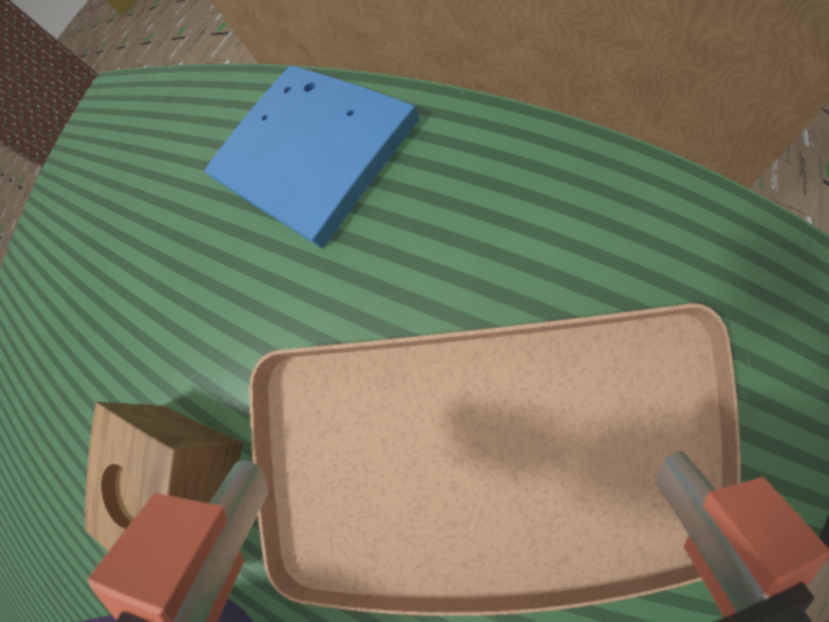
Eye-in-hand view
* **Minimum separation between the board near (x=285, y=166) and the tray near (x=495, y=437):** 5 centimeters
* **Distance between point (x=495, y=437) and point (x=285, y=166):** 16 centimeters
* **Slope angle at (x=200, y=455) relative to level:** 90 deg
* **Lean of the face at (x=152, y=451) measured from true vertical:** 90 deg
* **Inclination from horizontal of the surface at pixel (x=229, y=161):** 0 deg
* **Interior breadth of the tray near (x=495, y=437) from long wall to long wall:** 11 centimeters
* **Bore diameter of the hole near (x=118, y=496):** 3 centimeters
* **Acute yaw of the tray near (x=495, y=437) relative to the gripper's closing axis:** 4 deg
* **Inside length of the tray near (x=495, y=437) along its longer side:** 20 centimeters
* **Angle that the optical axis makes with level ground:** 73 deg
